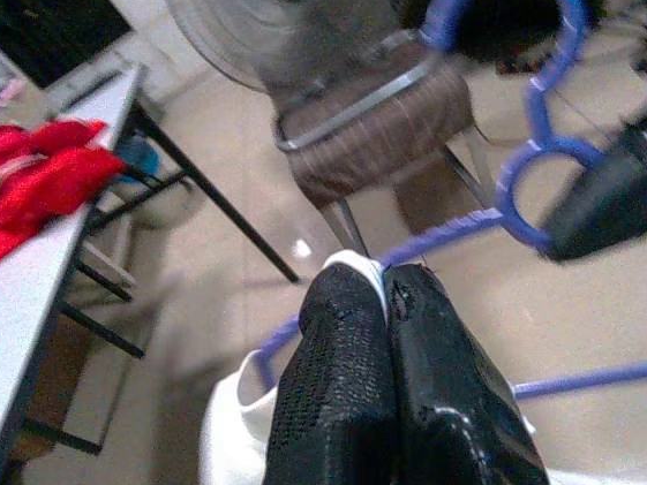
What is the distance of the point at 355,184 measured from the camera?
3.232 ft

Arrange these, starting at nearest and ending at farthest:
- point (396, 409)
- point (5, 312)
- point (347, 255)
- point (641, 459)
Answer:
point (396, 409), point (347, 255), point (5, 312), point (641, 459)

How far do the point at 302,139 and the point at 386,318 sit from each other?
92.9cm

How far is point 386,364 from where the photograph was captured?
0.214ft

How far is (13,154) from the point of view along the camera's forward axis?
2.292ft

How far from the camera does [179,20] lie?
89.8 cm

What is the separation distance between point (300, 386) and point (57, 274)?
51.9cm

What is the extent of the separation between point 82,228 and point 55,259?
53 millimetres

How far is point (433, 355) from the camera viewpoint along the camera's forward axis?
0.063 m

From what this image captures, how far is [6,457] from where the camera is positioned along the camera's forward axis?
37.0 cm

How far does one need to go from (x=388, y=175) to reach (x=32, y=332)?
71.8 cm

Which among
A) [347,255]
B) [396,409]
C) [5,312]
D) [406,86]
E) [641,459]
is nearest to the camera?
[396,409]

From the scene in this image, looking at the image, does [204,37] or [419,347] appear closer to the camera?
[419,347]

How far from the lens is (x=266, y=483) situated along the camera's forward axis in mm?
59

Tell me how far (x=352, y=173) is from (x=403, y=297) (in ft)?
2.956

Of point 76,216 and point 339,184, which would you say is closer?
point 76,216

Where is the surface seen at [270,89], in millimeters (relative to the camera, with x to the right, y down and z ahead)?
(-125, -361, 1124)

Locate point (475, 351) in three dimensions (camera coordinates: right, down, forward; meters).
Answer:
(0.022, 0.016, 0.067)

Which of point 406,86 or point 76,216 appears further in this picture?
point 406,86

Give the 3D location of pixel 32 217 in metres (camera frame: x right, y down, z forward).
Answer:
(-0.363, -0.031, 0.600)

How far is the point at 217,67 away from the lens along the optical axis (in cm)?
96.3

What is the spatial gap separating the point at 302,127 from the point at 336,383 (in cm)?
100.6

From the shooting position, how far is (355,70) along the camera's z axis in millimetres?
1093
